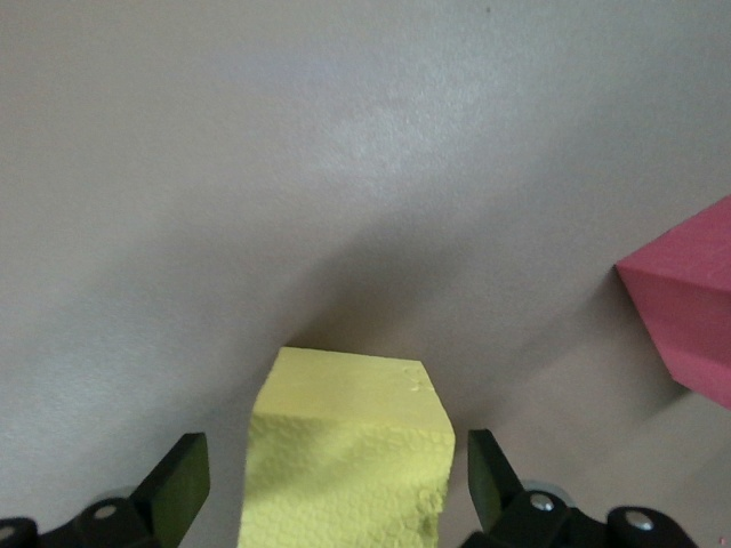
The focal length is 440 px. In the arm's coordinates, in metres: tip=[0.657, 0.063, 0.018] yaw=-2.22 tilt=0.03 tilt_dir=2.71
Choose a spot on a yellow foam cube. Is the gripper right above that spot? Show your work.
Yellow foam cube: at (348, 461)
Spot straight below the gripper: (339, 436)
Gap right in the picture ~ 0.004 m
Gap up in the picture ~ 0.014 m (measured parallel to the ground, though from here the point appears below the landing spot)
Picture right, in the arm's axes = (cos(yaw), sin(yaw)) = (cos(-2.22), sin(-2.22)) = (-0.605, -0.797)
Picture up, in the arm's axes = (-sin(yaw), cos(yaw)) = (0.797, -0.605)
Move = gap right * picture right + gap up * picture up = 0.004 * (-0.605, -0.797) + 0.014 * (0.797, -0.605) = (0.009, -0.012) m
Target = tip + move = (0.657, 0.063) + (0.009, -0.012) = (0.666, 0.051) m
Length of the move = sqrt(0.009**2 + (-0.012)**2) = 0.015 m
Lined up (within 0.02 m)? 0.015 < 0.02, so yes
